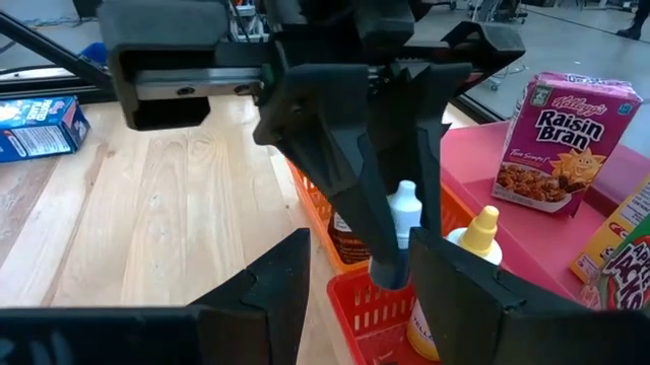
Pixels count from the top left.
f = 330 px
Query: Looking at this photo, what's the depth of the spot at pixel [397, 303] in m?
Result: 0.223 m
Query: Check if the spot at pixel [64, 108] is closer to camera than the spot at pixel [351, 103]. Answer yes or no.
Result: no
Query: Tell me which of the spot at pixel [506, 104] and the spot at pixel [318, 137] sits nearer to the lens.
Result: the spot at pixel [318, 137]
Query: Camera distance of the spot at pixel [151, 247] in m?
Result: 0.280 m
Query: From this vantage point, how far off is the spot at pixel [147, 301] in m?
Result: 0.240 m
Query: Next, the distance between the spot at pixel [318, 137] and the spot at pixel [351, 103]. I need it in m.
Result: 0.026 m
